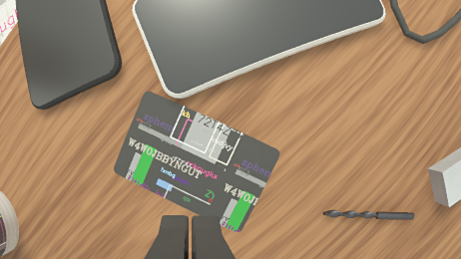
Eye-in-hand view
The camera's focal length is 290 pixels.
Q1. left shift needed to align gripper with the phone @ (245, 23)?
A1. No.

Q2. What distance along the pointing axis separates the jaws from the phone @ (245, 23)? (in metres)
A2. 0.075 m.

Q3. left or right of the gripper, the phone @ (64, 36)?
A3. Left.

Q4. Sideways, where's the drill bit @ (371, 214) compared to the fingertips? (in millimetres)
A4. 108 mm to the right.

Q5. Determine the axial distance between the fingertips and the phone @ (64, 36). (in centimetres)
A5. 9.4 cm.

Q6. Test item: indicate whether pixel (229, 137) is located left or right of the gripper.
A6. Right.

